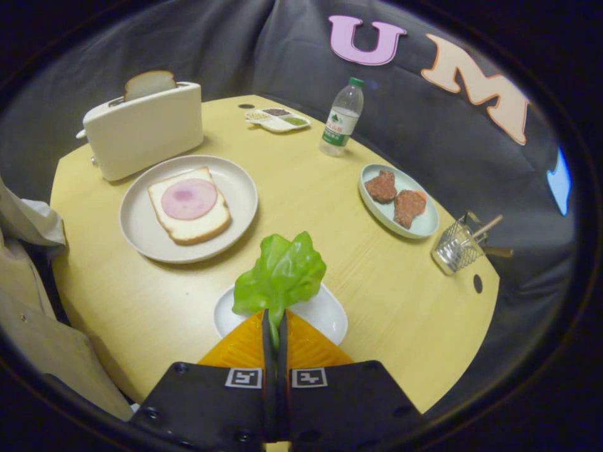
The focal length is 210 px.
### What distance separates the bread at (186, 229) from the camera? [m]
0.226 meters

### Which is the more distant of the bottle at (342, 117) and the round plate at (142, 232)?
the bottle

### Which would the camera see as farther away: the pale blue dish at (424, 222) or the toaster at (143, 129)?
the pale blue dish

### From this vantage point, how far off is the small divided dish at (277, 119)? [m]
0.492 meters

